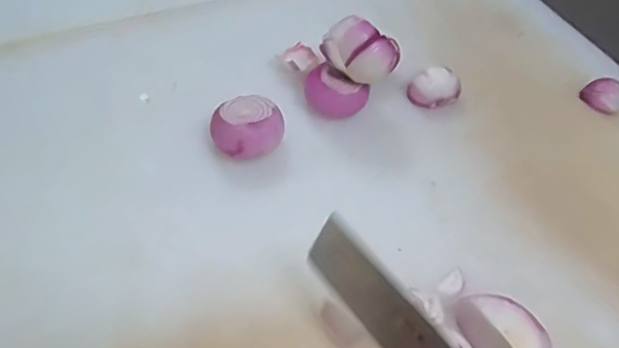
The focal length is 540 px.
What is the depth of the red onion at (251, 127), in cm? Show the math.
Opposite edges: (209, 127), (284, 127)
Real size ≈ 9.3 cm
Apparent size = 284 - 209 = 75 px
Depth = focal length * real size / apparent size = 540 * 9.3 / 75 = 67.0 cm
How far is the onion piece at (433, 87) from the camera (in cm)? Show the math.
Opposite edges: (406, 89), (461, 89)
Real size ≈ 7.5 cm
Apparent size = 461 - 406 = 55 px
Depth = focal length * real size / apparent size = 540 * 7.5 / 55 = 73.6 cm
